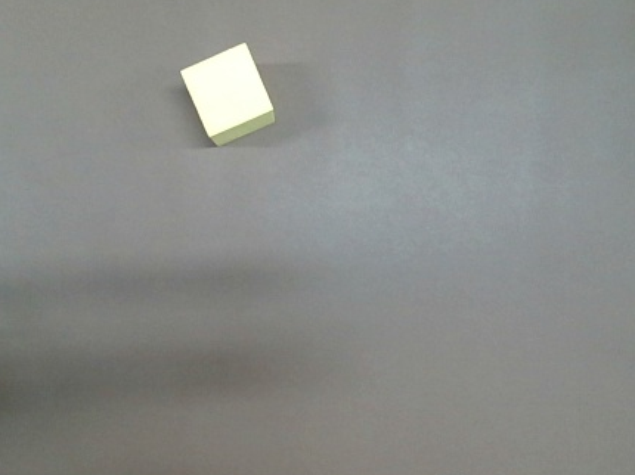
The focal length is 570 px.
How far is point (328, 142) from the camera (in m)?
0.546
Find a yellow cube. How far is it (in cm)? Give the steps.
Position in the image: (223, 83)
Edges: (196, 109), (261, 81)
Size in the image = √((261 − 196)² + (109 − 81)²) = 71 px
Real size ≈ 6.0 cm
Depth = focal length × real size / size in the image = 570 × 6.0 / 71 = 48.2 cm
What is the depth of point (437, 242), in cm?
55.6
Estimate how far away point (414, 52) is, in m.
0.538
